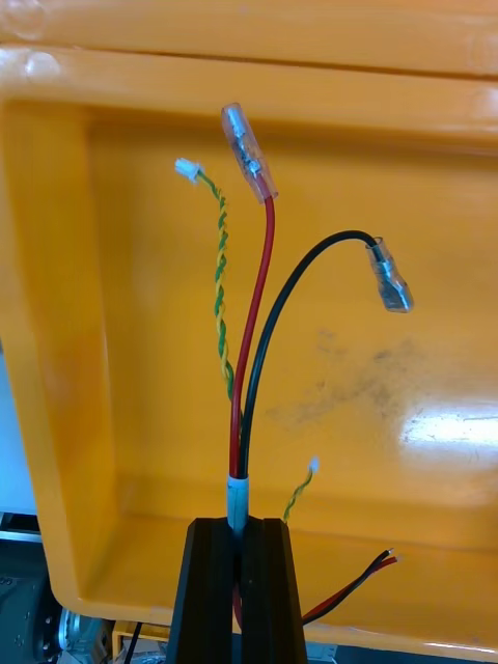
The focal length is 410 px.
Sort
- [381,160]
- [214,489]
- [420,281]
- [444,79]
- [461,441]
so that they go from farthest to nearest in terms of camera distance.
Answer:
[214,489]
[461,441]
[420,281]
[381,160]
[444,79]

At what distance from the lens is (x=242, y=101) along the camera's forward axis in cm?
12.7

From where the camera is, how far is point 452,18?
0.378 feet

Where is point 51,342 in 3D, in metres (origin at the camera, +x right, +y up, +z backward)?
(-0.085, -0.005, -0.183)

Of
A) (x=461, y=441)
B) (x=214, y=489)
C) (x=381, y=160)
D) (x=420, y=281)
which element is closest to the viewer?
(x=381, y=160)

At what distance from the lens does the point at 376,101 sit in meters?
0.12

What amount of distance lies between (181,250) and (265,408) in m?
0.11

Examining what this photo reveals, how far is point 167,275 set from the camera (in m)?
0.22

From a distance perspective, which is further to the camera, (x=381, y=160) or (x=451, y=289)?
(x=451, y=289)

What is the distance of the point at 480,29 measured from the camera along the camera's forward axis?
116mm

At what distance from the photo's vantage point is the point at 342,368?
24.1 centimetres

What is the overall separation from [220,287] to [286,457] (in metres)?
0.13

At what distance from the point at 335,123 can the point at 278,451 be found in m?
0.20

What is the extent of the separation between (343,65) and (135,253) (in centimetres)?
13.5

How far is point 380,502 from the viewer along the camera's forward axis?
0.29m

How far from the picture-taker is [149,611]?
0.836 feet

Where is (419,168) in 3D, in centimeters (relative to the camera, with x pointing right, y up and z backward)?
(8.4, 7.6, -19.0)

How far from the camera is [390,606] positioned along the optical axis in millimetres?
267

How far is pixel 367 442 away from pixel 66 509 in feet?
0.60

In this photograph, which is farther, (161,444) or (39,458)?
(161,444)

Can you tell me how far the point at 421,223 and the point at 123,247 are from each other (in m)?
0.15

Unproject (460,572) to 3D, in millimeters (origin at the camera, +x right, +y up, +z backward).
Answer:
(157, -172, -289)

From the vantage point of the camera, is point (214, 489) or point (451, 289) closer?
point (451, 289)
